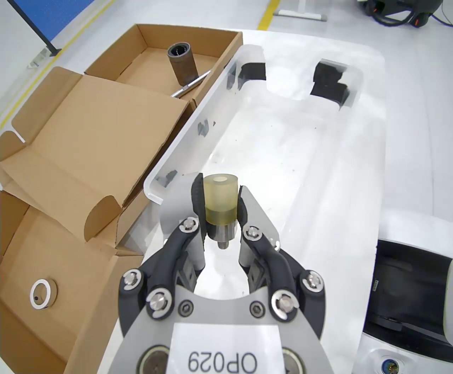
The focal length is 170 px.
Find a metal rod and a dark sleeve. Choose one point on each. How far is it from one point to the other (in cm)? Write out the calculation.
Metal rod: pixel (191, 84), depth: about 38.5 cm
Dark sleeve: pixel (182, 62), depth: about 35.0 cm
Gap in the image plane: about 3.1 cm
Depth gap = 38.5 - 35.0 = 3.5 cm
Distance = sqrt(gap in the image plane^2 + depth gap^2) = sqrt(3.1^2 + 3.5^2) = 4.7 cm
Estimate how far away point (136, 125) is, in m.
0.300
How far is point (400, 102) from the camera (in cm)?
106.7
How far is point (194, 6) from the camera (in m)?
1.863
